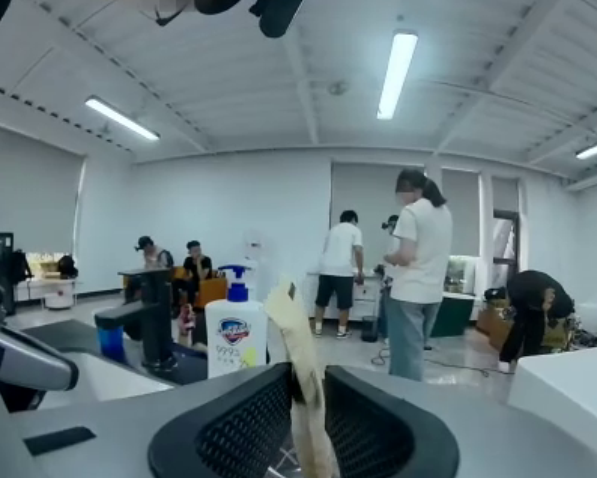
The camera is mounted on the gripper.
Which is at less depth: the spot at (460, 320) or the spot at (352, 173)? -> The spot at (460, 320)
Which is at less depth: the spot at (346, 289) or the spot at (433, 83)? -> The spot at (433, 83)
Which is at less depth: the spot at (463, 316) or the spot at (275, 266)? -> The spot at (463, 316)
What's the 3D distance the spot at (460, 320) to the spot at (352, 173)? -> 268 cm
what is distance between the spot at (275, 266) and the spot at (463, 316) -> 278 cm
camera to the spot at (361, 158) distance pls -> 345 cm
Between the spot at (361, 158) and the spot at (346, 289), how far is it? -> 212 cm
